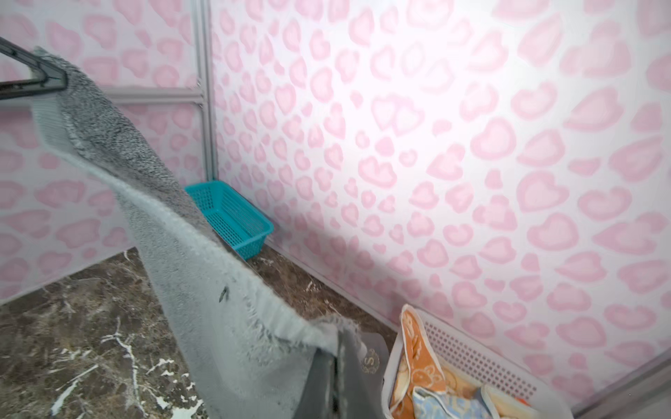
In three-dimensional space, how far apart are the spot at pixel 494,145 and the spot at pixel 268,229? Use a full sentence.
The distance separating the spot at pixel 494,145 and the spot at pixel 268,229 is roughly 0.616 m.
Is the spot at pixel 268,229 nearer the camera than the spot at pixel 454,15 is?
Nope.
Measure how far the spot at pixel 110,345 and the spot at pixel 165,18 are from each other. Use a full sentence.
The distance separating the spot at pixel 110,345 and the spot at pixel 165,18 is roughly 0.740 m.
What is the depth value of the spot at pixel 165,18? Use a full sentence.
The camera is separated from the spot at pixel 165,18 by 0.607 m.
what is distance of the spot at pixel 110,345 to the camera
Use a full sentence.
The range from the camera to the spot at pixel 110,345 is 0.491 m.
